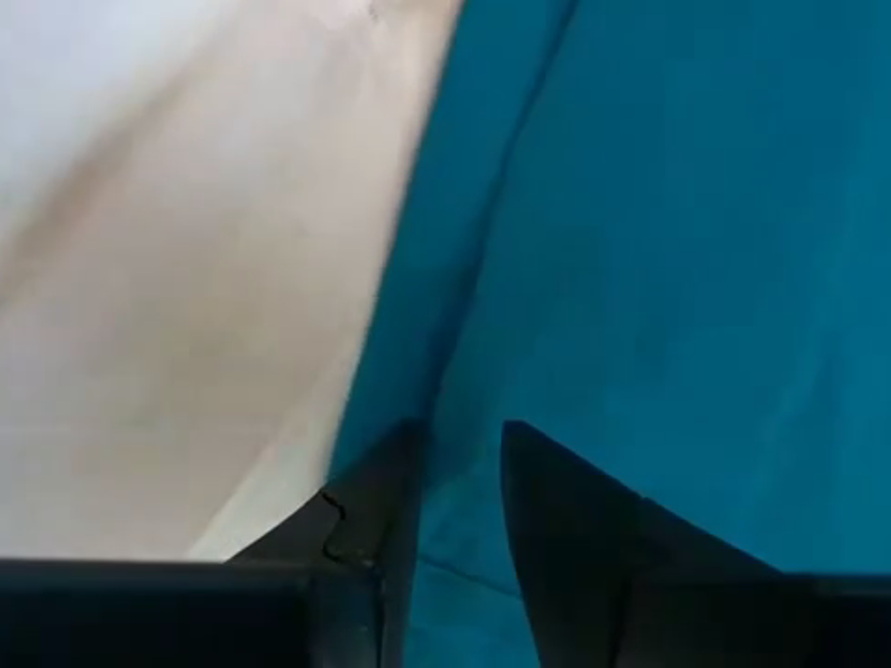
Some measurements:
Is the cloth near (732, 242) right of the gripper or left of it?
Right.
Quick check: fingertips to the cloth near (732, 242), along the approach axis, how far? [centimeters]
5.3 cm.
